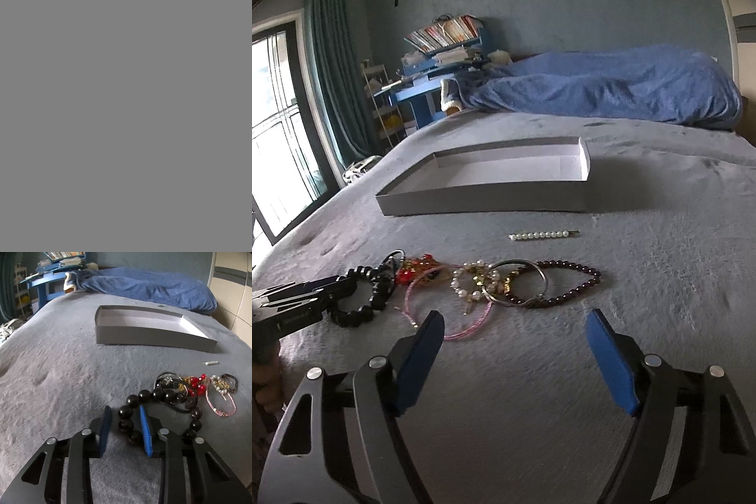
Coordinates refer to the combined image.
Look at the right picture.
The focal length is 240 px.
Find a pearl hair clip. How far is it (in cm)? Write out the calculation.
Location: (541, 235)
Opposite edges: (508, 238), (579, 232)
Size in the image = √((579 - 508)² + (238 - 232)²) = 71 px
Physical size ≈ 6.9 cm
Depth = focal length × physical size / size in the image = 240 × 6.9 / 71 = 23.3 cm
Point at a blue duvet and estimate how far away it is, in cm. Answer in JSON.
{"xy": [613, 86], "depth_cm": 73.8}
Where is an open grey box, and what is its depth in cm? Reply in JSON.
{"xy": [477, 202], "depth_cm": 26.6}
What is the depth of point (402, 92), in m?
1.334
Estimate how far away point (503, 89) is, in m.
0.908
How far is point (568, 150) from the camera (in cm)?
37.5
